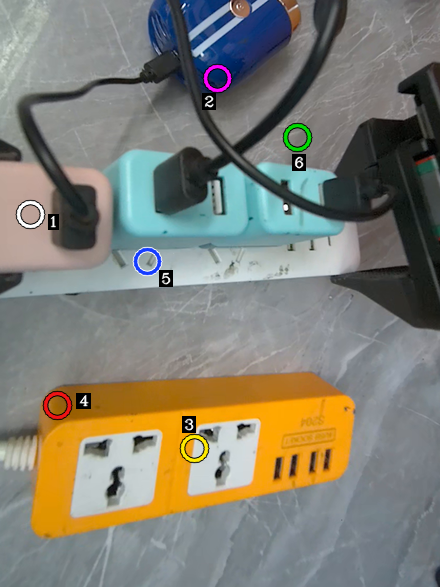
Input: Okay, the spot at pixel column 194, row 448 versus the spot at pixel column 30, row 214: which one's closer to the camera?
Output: The spot at pixel column 30, row 214
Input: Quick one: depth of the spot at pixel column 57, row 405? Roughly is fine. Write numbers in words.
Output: One hundred seventy-one millimetres
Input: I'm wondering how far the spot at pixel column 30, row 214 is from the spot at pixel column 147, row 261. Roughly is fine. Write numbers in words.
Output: Seventy-nine millimetres
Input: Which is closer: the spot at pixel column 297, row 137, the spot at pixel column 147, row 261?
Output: The spot at pixel column 147, row 261
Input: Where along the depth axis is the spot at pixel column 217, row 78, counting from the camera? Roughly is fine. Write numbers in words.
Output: One hundred fifty-seven millimetres
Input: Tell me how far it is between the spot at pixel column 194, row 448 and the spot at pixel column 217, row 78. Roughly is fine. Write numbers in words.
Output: One hundred eighty millimetres
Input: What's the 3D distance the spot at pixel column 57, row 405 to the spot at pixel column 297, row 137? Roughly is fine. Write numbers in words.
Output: One hundred eighty-nine millimetres
